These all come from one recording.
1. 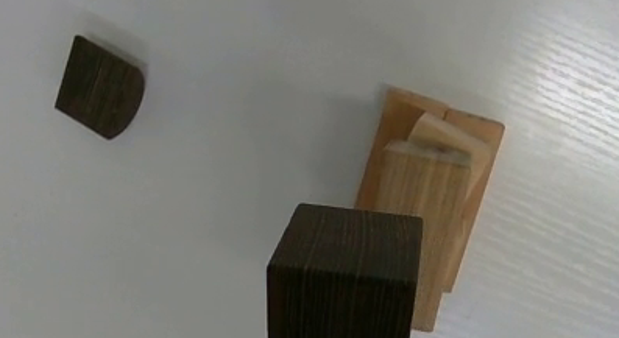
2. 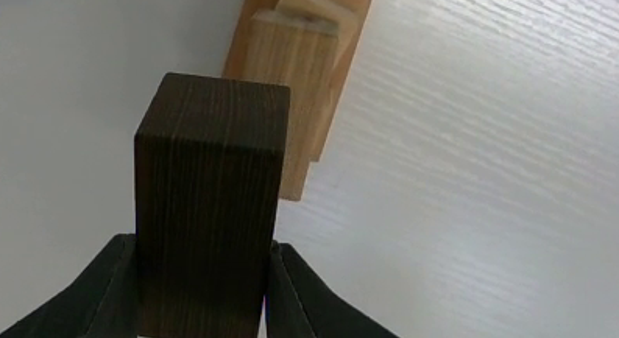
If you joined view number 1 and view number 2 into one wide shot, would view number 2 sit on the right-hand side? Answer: Yes.
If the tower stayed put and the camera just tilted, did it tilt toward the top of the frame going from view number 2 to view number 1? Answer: Yes.
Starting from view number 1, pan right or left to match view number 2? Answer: Right.
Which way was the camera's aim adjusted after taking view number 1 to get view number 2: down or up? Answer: Down.
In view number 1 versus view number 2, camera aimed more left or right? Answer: Left.
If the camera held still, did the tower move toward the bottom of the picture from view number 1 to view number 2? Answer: No.
